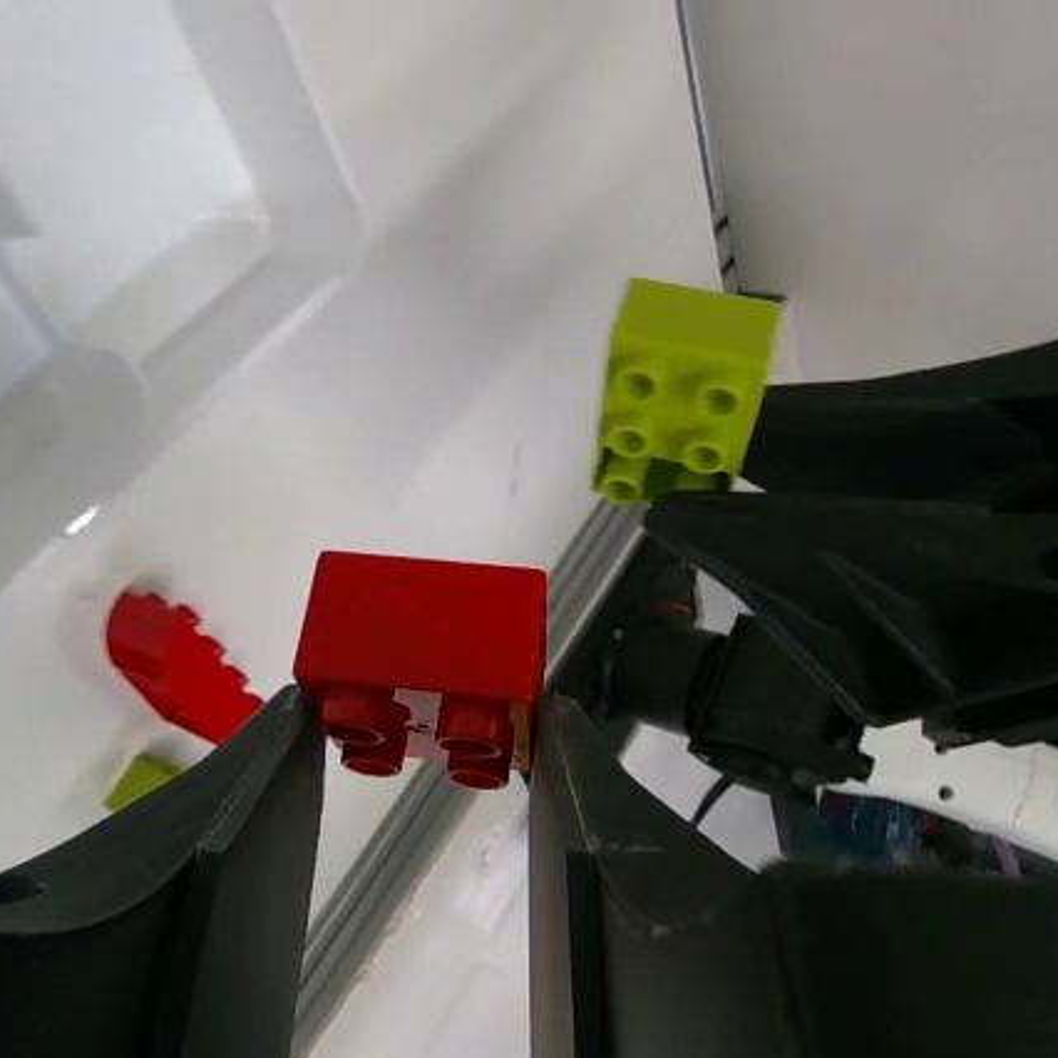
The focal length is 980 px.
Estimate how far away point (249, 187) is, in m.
0.311
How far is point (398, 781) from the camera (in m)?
0.453
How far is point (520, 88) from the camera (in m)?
0.406
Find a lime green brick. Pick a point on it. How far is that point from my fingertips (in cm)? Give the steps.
Where the fingertips would meet: pixel (409, 714), depth ≈ 14.9 cm
Lime green brick: pixel (689, 348), depth ≈ 19.0 cm
Ahead = object depth - fingertip depth = 19.0 - 14.9 = 4.1 cm
Right of the fingertips ≈ 5.3 cm
Down from the fingertips ≈ -6.7 cm
Total distance = √(ahead² + right² + down²) = √(4.1² + 5.3² + (-6.7)²) = 9.5 cm
